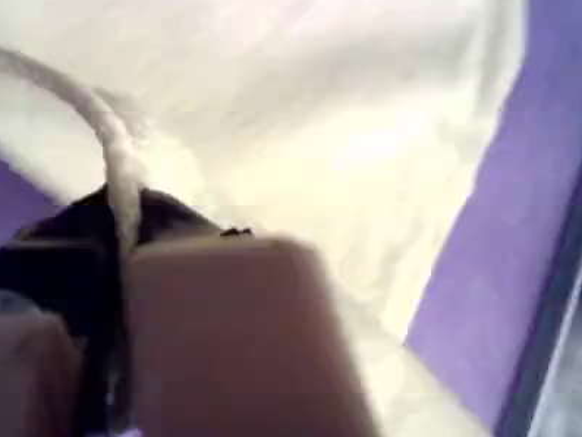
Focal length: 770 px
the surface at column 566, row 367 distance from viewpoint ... 81 cm
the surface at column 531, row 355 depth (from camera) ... 60 cm
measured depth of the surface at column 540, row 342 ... 61 cm
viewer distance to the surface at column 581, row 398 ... 80 cm
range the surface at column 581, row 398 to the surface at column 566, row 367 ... 3 cm
